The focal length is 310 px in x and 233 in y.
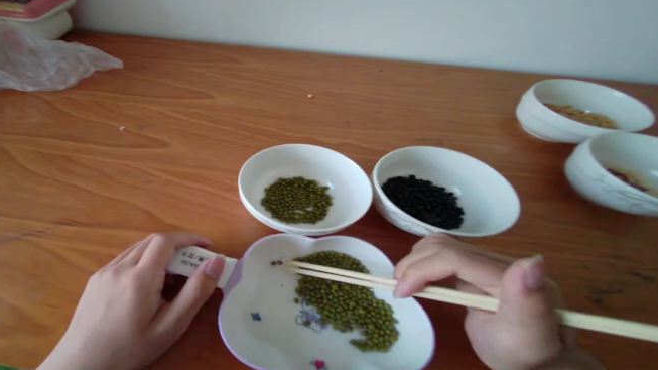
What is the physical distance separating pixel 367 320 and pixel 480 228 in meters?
0.14

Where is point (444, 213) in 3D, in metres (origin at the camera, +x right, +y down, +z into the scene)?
(0.104, 0.034, 0.356)

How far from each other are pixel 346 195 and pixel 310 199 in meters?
0.04

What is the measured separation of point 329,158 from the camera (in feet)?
1.04

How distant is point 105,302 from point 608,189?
454 millimetres

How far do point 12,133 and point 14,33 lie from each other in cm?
22.1

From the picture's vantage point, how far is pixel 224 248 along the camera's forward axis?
0.29 metres

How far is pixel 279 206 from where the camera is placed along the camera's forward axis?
12.46 inches

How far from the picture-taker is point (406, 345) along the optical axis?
269 mm

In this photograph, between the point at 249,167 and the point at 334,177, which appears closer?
the point at 249,167

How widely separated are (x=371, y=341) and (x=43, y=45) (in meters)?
0.59

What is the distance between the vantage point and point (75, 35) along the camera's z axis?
43.2 centimetres

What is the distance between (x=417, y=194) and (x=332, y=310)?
0.17 meters

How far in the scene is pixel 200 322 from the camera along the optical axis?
0.795 ft

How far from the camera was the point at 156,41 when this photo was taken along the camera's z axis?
0.47 metres

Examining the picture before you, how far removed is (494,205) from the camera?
0.34m

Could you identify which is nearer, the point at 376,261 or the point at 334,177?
the point at 376,261

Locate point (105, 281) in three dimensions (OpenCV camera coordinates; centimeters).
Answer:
(-15.6, 9.4, 19.7)

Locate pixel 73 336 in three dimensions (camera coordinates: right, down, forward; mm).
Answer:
(-166, 137, 181)

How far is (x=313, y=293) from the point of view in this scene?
278 mm
